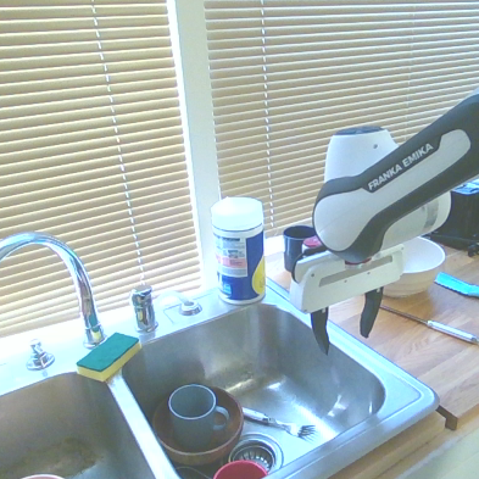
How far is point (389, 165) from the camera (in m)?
0.479
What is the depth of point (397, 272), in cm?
76.4
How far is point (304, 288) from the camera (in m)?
0.677
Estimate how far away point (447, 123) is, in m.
0.428
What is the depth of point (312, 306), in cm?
69.7
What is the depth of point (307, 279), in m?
0.674
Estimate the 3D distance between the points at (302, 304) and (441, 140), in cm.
32.7
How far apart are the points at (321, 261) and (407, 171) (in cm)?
24.4
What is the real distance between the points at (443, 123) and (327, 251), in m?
0.296
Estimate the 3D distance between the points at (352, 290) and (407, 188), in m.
0.289
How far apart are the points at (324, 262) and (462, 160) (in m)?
0.290
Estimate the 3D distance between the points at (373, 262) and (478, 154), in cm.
33.8
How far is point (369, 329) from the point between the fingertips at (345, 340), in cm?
4.5
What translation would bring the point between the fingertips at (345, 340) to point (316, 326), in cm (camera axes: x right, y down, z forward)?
-5.3, -3.1, -3.8
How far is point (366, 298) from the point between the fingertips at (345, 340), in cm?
7.9
